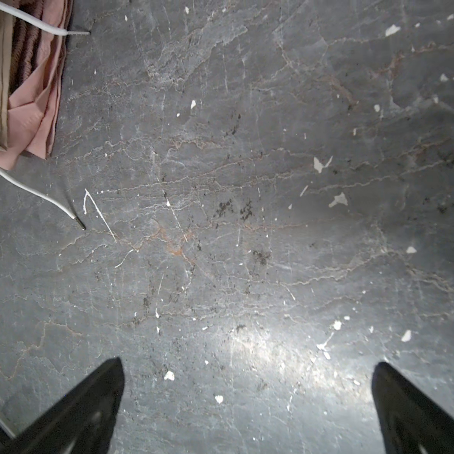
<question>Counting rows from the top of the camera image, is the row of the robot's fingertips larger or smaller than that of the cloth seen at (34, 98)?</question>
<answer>The row number is larger for the robot's fingertips.</answer>
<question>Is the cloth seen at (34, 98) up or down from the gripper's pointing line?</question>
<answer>Move the gripper up.</answer>
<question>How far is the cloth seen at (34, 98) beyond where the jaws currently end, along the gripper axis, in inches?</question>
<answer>Looks like 9.5 in.</answer>
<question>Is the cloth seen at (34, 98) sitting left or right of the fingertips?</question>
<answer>From what I can see, left.</answer>
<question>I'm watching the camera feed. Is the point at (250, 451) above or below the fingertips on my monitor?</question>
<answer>In the image, the point at (250, 451) is below the fingertips.</answer>
